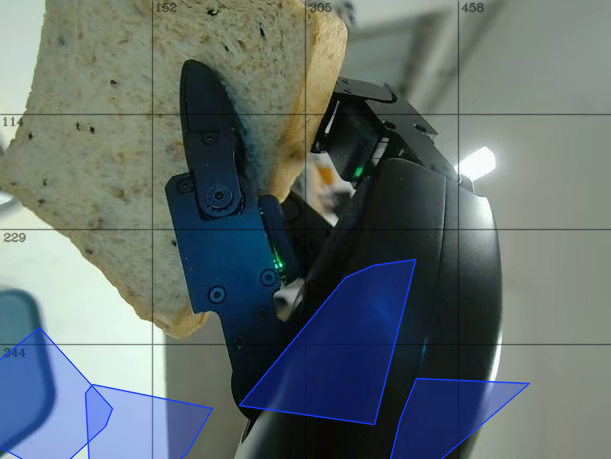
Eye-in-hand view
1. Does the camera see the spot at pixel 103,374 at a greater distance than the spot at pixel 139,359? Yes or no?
No
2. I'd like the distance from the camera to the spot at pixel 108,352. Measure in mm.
About 458 mm
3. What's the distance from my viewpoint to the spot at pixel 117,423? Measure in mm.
About 455 mm
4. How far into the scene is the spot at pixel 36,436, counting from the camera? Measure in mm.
About 328 mm
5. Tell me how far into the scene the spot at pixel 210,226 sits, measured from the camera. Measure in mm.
About 77 mm
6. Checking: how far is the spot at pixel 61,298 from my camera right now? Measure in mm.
About 397 mm
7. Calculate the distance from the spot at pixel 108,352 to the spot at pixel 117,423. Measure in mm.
About 115 mm
